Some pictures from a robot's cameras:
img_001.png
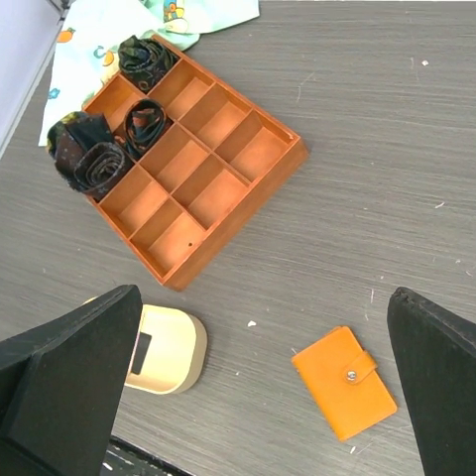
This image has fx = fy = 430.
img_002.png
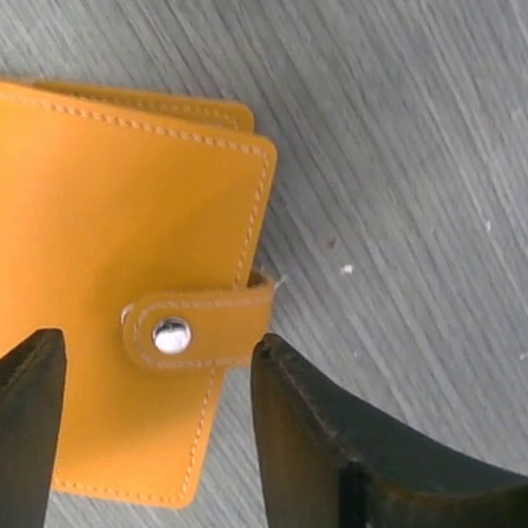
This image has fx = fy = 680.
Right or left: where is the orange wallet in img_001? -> right
